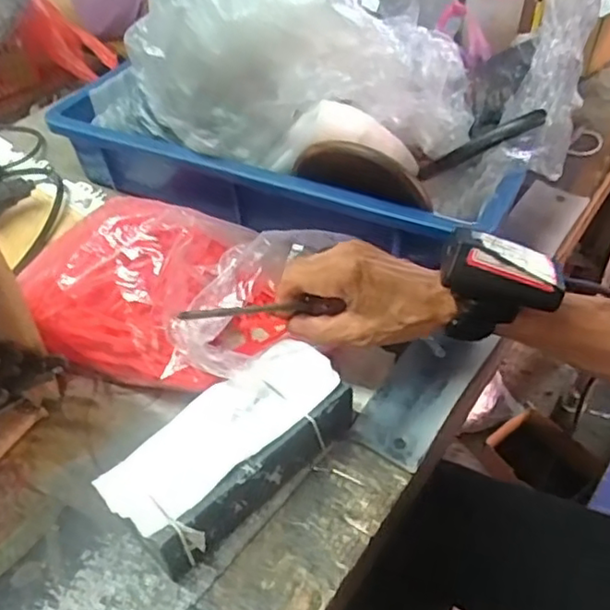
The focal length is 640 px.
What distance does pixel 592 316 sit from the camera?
1.298 feet

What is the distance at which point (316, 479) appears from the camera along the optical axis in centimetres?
41.4

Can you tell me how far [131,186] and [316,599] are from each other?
439 millimetres

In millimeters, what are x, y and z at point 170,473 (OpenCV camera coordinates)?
(-78, 98, 371)

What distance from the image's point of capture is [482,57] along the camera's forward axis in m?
0.638

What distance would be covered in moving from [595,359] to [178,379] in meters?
0.273

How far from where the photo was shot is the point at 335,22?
426mm

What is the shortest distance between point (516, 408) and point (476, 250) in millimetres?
917

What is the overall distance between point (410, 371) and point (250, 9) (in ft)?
0.908

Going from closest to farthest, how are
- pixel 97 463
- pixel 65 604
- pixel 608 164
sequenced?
pixel 65 604 < pixel 97 463 < pixel 608 164

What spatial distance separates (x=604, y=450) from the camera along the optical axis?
108.9 centimetres

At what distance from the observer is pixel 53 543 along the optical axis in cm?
39.0

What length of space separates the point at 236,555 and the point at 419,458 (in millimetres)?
130

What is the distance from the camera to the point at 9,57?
94.7 centimetres

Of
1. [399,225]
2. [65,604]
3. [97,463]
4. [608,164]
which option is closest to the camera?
[65,604]

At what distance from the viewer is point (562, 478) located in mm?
1091

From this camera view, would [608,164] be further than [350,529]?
Yes

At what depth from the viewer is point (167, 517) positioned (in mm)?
351

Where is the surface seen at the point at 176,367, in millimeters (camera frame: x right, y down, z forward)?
(-88, 43, 441)

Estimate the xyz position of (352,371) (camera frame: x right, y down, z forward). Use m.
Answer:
(0.036, 0.050, 0.480)

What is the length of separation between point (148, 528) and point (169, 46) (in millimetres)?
346

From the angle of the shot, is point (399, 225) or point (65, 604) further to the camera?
point (399, 225)

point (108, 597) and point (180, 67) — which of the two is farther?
point (180, 67)
